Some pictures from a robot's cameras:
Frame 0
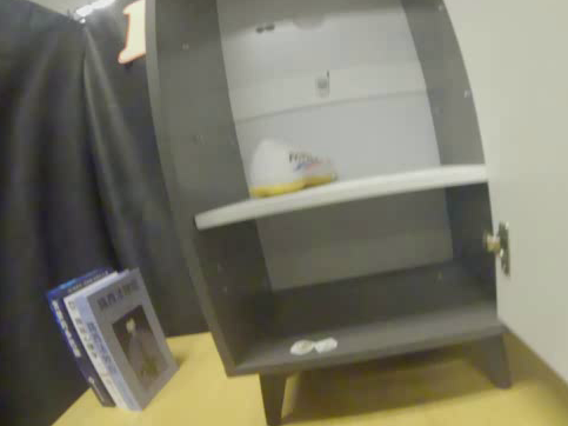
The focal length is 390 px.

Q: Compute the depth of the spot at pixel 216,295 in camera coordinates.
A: ~44.4 centimetres
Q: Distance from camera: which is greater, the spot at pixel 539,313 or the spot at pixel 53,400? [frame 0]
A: the spot at pixel 53,400
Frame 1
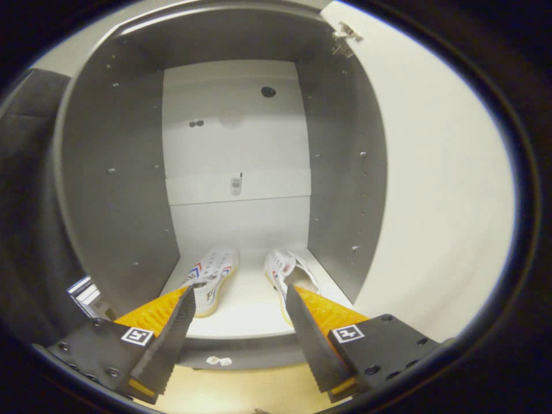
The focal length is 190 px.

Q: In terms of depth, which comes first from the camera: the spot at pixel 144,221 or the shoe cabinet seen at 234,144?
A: the spot at pixel 144,221
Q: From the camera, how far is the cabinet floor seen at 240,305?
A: ~27.8 centimetres
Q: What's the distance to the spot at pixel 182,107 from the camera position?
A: ~36.0 centimetres
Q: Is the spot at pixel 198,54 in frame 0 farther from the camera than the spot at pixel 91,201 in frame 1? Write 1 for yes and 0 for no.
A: 1
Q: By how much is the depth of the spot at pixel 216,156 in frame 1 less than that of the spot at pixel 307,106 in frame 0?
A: 27.8 centimetres
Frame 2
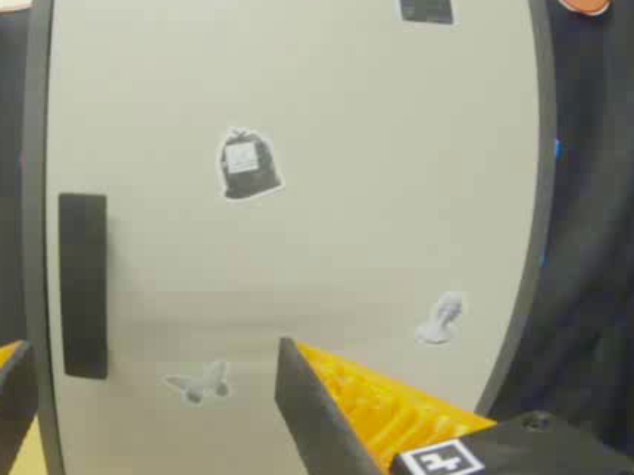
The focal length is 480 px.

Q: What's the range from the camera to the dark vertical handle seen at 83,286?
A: ~27.1 centimetres
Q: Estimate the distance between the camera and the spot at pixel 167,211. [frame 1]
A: ~39.4 centimetres
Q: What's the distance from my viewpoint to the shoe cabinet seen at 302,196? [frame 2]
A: ~29.2 centimetres
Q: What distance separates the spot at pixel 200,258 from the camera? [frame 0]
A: ~43.0 centimetres
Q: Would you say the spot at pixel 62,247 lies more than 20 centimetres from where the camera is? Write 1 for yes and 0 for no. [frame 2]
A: 1
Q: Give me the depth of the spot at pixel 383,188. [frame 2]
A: ~30.3 centimetres
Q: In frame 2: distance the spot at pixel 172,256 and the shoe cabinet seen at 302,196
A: ~8.9 centimetres
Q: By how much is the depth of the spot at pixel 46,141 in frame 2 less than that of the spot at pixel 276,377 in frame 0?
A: 23.1 centimetres
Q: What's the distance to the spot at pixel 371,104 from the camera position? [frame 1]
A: ~18.1 centimetres
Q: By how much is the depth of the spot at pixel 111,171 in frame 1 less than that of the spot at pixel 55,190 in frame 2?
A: 7.8 centimetres
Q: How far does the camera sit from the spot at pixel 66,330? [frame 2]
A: ~27.7 centimetres
